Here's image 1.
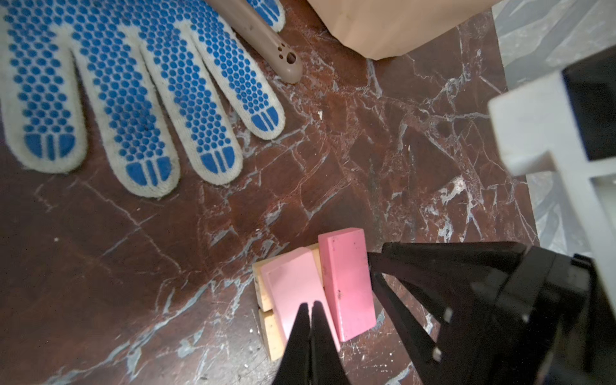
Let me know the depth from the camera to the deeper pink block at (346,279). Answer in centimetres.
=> 13.4
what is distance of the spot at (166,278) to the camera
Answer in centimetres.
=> 11.9
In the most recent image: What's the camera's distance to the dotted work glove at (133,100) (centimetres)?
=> 11.3
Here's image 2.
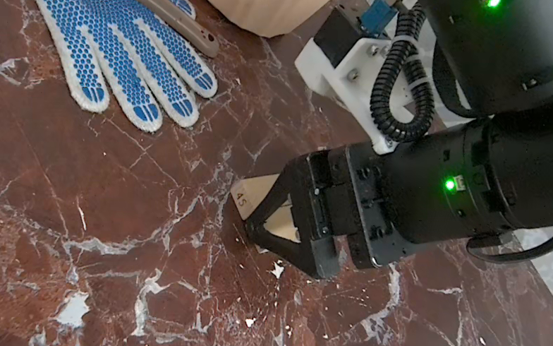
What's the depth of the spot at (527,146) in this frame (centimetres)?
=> 23.9
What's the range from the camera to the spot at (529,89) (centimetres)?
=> 21.7
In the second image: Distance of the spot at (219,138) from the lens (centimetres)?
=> 37.3
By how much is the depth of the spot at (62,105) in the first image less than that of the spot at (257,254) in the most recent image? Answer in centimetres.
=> 23.9
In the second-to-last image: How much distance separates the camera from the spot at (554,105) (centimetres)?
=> 7.1
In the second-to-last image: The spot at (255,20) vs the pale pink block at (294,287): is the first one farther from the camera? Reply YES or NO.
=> YES
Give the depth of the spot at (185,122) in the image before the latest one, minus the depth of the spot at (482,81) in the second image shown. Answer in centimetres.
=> -10.1
